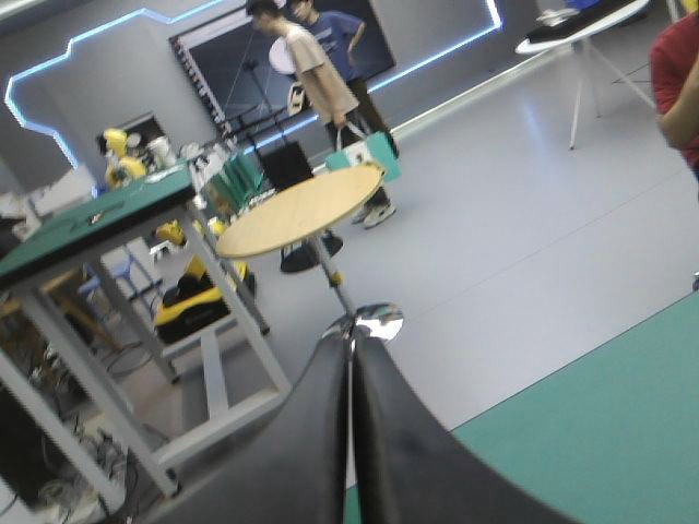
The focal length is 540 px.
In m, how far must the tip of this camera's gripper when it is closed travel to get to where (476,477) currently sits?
0.054

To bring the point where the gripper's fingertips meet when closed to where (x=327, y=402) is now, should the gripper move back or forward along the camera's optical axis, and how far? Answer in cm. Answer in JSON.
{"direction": "back", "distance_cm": 3.2}

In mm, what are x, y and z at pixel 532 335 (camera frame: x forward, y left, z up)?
(2110, -727, -391)

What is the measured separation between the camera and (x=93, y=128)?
564.8 centimetres

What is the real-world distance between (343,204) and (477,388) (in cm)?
89.9

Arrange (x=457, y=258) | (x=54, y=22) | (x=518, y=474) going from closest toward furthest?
(x=518, y=474)
(x=457, y=258)
(x=54, y=22)

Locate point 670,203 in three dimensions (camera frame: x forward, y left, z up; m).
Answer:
(2.580, -1.534, 0.150)

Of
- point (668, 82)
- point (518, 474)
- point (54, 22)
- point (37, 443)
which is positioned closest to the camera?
point (518, 474)

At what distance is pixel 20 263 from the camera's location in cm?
178.5

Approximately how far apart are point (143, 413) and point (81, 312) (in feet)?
2.950

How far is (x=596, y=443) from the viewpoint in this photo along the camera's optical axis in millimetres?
578

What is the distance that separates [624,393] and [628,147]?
3.171m

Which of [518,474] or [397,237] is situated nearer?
[518,474]

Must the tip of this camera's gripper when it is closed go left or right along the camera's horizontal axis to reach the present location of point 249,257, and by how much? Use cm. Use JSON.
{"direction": "left", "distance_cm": 39.7}

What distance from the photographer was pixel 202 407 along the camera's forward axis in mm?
2610

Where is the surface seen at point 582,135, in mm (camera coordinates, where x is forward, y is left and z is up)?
(3874, -1688, 709)

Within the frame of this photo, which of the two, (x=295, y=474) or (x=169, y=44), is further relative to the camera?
(x=169, y=44)

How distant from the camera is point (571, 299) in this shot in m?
2.213

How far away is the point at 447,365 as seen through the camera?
2.163m

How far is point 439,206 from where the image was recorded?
3.782 meters

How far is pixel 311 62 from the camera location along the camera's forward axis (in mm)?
3164

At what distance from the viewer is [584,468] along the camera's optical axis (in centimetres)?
55.7

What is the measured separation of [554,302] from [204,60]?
4768 millimetres

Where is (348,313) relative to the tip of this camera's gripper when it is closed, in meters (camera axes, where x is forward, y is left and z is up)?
(2.607, -0.017, -0.367)

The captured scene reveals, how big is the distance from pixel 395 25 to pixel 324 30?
0.999 meters

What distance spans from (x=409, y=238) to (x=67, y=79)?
4106 millimetres

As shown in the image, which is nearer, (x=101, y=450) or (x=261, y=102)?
(x=101, y=450)
